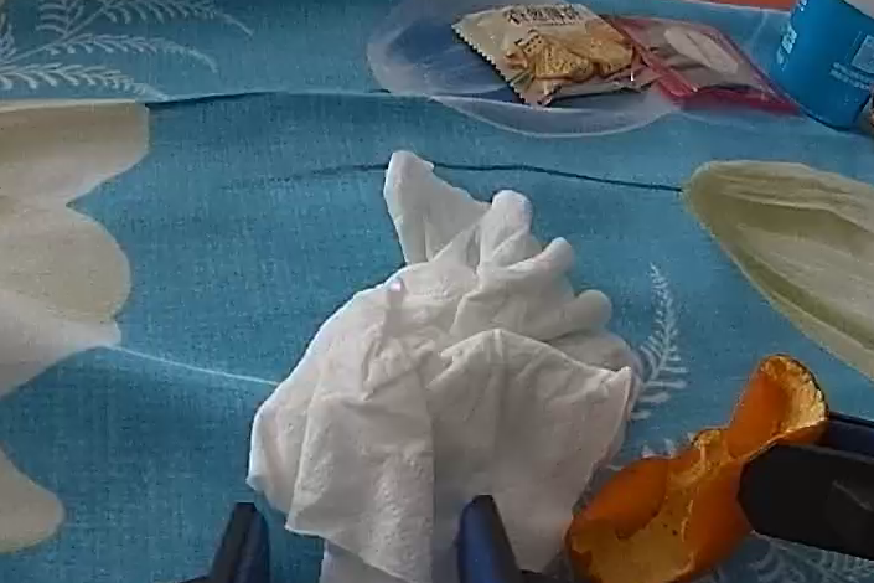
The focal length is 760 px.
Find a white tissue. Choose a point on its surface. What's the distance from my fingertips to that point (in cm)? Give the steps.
Where the fingertips would meet: pixel (363, 524), depth: about 13.1 cm
White tissue: pixel (466, 375), depth: about 13.2 cm
Forward = object depth - fingertip depth = 13.2 - 13.1 = 0.1 cm
Right of the fingertips: about 1.8 cm
Down from the fingertips: about -2.6 cm
Distance = sqrt(forward^2 + right^2 + down^2) = sqrt(0.1^2 + 1.8^2 + (-2.6)^2) = 3.2 cm
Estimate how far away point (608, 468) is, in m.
0.15
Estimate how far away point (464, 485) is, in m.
0.12
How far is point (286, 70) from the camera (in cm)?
23.1
